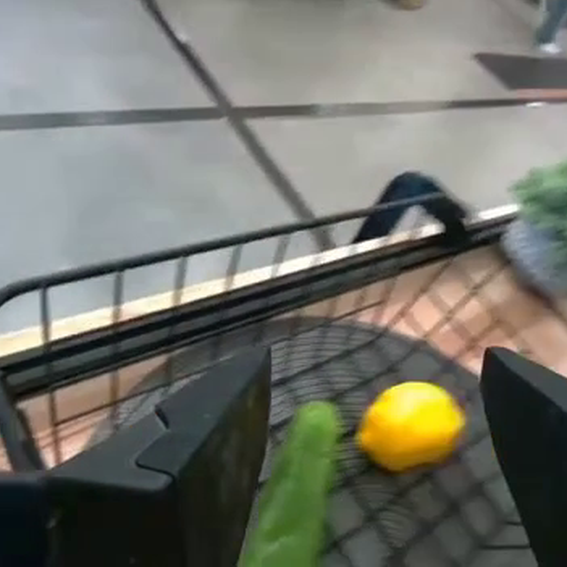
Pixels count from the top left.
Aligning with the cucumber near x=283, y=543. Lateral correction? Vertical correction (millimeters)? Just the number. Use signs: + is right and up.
(-37, -148)
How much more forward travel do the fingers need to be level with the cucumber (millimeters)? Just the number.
95
